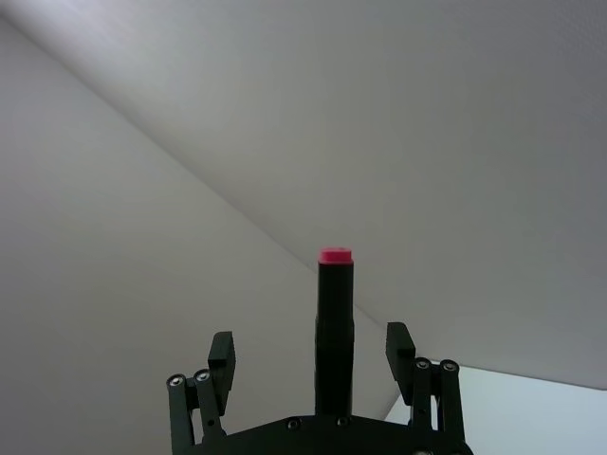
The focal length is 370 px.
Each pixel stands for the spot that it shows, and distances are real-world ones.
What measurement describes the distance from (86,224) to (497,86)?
819 mm

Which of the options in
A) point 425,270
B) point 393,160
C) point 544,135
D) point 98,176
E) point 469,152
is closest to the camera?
point 544,135

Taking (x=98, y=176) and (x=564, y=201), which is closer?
(x=564, y=201)

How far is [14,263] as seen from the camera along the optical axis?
739 mm

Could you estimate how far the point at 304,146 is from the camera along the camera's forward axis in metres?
0.447

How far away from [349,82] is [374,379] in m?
0.808

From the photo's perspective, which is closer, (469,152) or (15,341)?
(469,152)

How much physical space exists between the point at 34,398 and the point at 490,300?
0.818 meters

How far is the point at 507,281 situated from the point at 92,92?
909 millimetres

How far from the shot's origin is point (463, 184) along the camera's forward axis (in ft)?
1.068

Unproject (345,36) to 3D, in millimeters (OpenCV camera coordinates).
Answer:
(33, -141, 273)

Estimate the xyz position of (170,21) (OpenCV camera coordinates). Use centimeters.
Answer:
(-14.2, -22.6, 40.4)

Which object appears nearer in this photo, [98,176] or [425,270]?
[425,270]

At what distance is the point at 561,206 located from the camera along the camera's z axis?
27.6 centimetres

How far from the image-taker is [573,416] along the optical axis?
444 mm

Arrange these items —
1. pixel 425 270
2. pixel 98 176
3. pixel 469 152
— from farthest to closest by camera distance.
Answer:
pixel 98 176
pixel 425 270
pixel 469 152

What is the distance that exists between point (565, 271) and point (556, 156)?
0.145 m

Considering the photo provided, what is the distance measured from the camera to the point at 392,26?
0.241 metres

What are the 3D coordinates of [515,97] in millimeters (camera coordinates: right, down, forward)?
(132, -81, 228)

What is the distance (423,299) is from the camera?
1.970 ft

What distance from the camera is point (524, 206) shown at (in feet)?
0.986

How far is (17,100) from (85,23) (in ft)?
1.232

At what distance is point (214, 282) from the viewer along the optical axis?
34.05 inches
